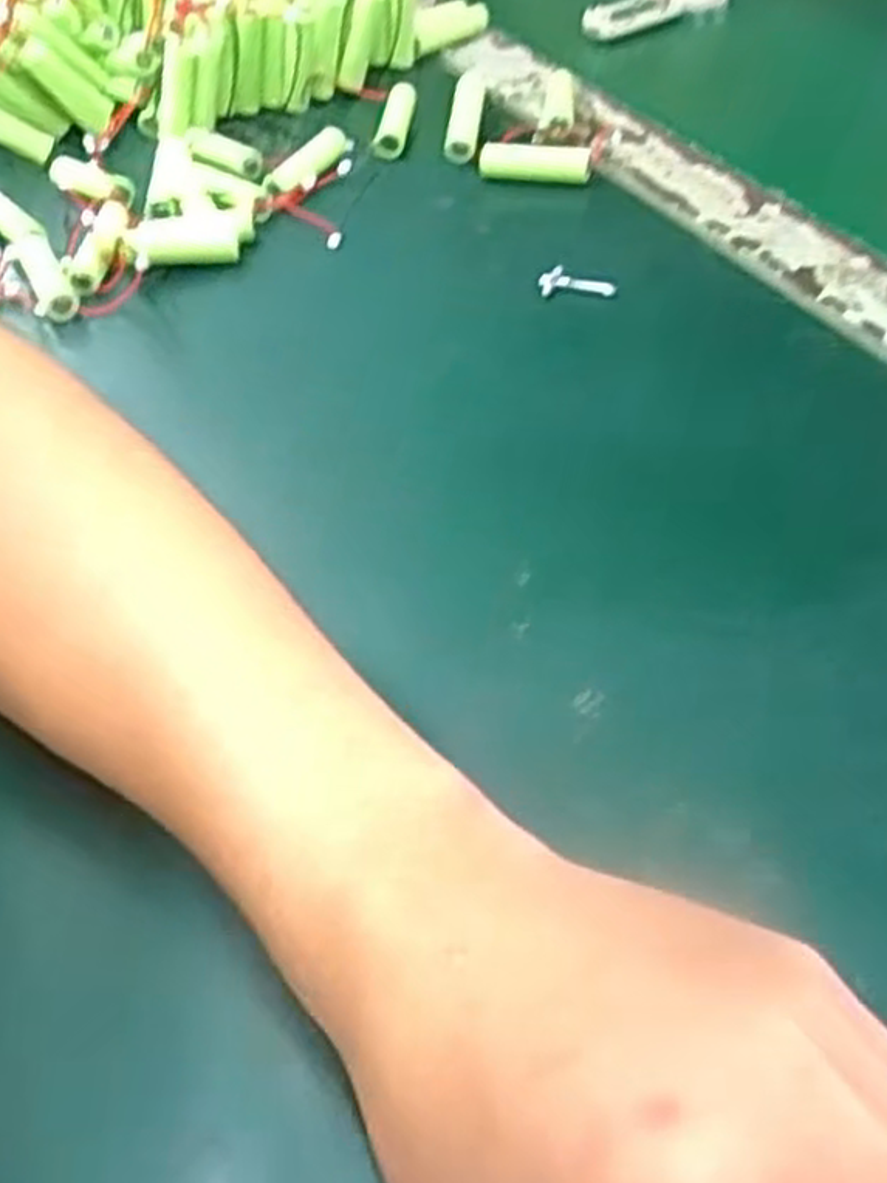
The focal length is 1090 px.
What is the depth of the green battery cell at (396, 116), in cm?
53.8
